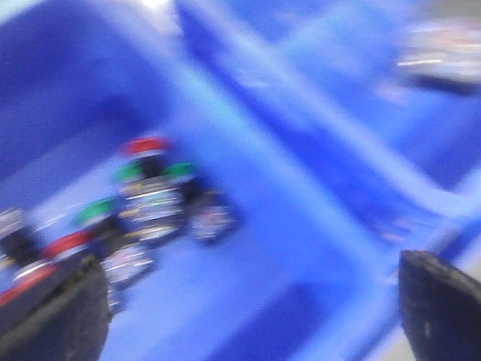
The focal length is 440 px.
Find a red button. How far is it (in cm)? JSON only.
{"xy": [73, 241], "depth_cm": 38.8}
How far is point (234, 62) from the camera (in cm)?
33.2
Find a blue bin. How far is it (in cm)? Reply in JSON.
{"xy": [236, 329], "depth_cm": 38.7}
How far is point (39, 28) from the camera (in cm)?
34.6
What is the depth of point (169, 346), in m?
0.38
